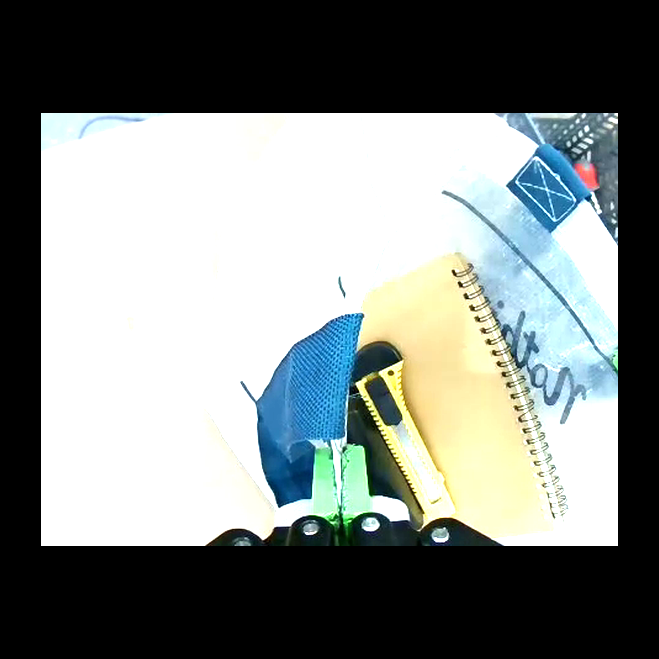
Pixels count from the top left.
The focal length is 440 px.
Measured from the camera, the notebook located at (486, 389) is 21 cm away.
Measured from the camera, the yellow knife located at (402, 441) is 23 cm away.
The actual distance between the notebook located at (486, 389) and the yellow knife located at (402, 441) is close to 5 cm.
